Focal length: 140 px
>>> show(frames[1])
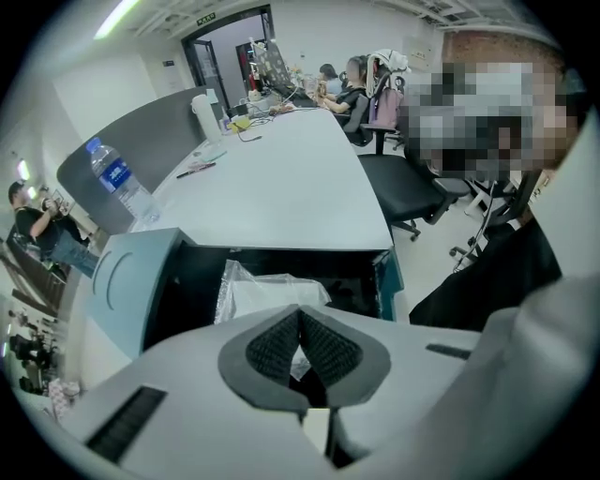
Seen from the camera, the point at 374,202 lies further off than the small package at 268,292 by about 8 cm.
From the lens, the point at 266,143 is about 39 cm away.
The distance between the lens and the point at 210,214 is 24 cm.
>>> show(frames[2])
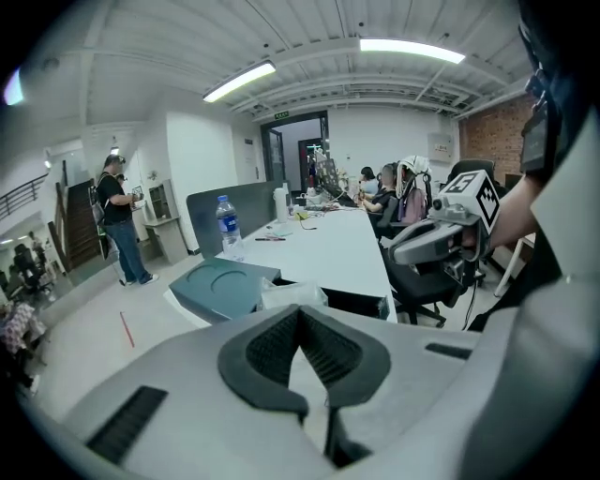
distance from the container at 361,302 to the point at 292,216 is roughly 80 cm
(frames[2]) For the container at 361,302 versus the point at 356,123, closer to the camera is the container at 361,302.
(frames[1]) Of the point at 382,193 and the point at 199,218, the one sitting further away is the point at 382,193.
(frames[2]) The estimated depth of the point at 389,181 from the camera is 127 cm.
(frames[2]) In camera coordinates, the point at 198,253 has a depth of 221 cm.
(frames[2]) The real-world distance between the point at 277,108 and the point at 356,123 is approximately 187 cm.
